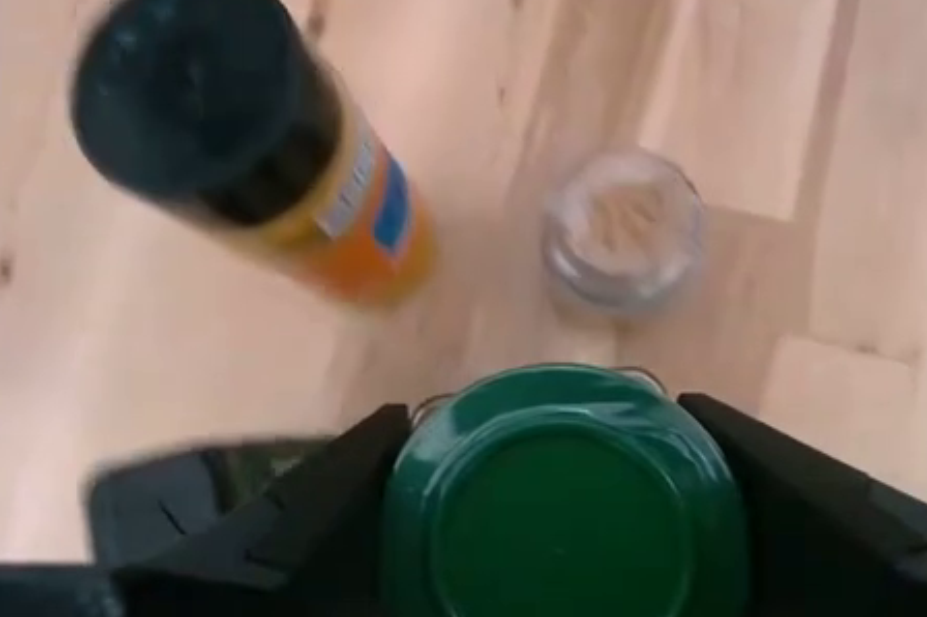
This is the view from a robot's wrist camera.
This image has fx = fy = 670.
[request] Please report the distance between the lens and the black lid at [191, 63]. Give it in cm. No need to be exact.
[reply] About 12 centimeters
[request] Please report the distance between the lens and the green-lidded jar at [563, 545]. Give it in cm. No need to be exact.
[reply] About 8 centimeters
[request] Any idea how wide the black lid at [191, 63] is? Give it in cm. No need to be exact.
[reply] About 4 centimeters
